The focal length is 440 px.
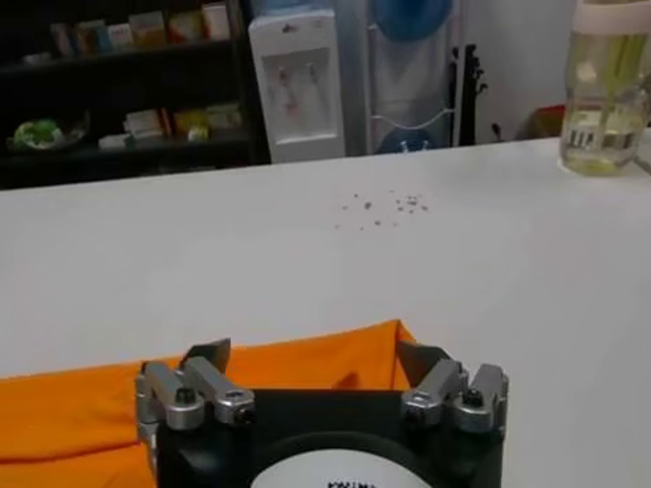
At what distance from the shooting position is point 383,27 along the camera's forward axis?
1504 mm

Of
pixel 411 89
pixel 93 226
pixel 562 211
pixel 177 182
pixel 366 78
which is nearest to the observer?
pixel 562 211

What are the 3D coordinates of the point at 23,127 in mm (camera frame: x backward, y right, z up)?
(-1812, -1335, 513)

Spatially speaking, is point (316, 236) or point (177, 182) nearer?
point (316, 236)

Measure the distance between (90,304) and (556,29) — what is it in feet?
6.69

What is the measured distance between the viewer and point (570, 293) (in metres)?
0.40

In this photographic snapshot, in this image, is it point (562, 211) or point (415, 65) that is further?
point (415, 65)

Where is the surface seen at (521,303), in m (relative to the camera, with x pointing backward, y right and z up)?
(-0.393, 0.171, -0.052)

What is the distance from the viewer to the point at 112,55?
162.8 cm

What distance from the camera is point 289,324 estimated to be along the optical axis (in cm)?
39.9

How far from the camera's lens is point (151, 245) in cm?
53.4

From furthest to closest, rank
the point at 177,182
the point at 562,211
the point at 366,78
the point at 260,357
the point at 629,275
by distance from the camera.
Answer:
the point at 366,78 > the point at 177,182 > the point at 562,211 > the point at 629,275 > the point at 260,357

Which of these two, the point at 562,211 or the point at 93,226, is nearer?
the point at 562,211

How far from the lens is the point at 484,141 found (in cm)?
205.3

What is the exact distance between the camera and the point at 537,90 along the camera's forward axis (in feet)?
6.41

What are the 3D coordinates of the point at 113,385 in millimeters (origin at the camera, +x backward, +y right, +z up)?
(-351, -178, -119)

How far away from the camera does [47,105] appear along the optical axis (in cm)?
197.8

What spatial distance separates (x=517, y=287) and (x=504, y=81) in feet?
5.91

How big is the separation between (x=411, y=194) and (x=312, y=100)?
1170mm

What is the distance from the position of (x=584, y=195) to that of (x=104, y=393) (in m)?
0.54

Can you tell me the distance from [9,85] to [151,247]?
203.1cm

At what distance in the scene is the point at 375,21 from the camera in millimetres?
1574

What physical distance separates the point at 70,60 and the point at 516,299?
75.68 inches
